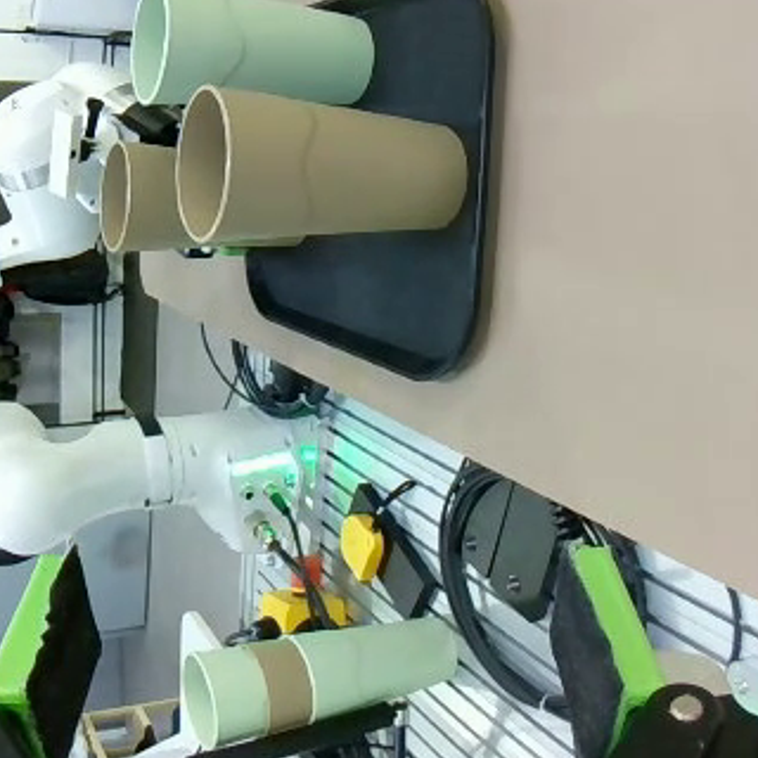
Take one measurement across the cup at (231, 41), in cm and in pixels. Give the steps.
Real size ≈ 16.9 cm
Edge pixels: (133, 41), (370, 41)
Apparent size = 370 - 133 = 237 px
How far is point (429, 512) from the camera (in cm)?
80.8
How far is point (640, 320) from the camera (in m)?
0.389
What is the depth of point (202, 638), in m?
1.239
